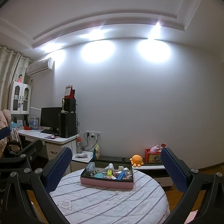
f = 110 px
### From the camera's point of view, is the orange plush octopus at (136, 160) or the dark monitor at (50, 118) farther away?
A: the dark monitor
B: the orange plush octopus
A: the dark monitor

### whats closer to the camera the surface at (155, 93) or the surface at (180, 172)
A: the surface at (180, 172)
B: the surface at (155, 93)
A: the surface at (180, 172)

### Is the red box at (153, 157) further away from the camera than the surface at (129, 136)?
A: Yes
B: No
B: No

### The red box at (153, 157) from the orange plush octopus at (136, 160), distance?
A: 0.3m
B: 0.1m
A: 0.3m

